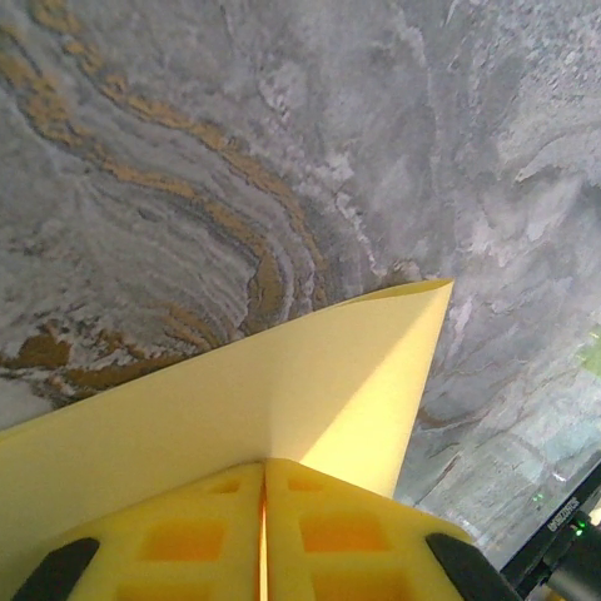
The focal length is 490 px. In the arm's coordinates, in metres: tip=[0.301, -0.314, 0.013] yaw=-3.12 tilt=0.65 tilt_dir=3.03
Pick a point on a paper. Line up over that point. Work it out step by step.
Paper: pixel (218, 413)
Where the gripper would land: (255, 484)
Gap right in the image ≈ -0.008 m
Gap up in the image ≈ 0.024 m
Image right, in the arm's axes = (cos(yaw), sin(yaw)) = (cos(-3.12), sin(-3.12)) = (-1.000, -0.022)
Image up, in the arm's axes = (-sin(yaw), cos(yaw)) = (0.022, -1.000)
Move = gap right · image right + gap up · image up = -0.008 · (-1.000, -0.022) + 0.024 · (0.022, -1.000) = (0.009, -0.024) m
New position = tip + move = (0.301, -0.314) + (0.009, -0.024) = (0.310, -0.338) m
Length of the move = √(0.009² + (-0.024)²) = 0.026 m
Lined up before the move (within 0.02 m)? 0.026 ≥ 0.02, so no
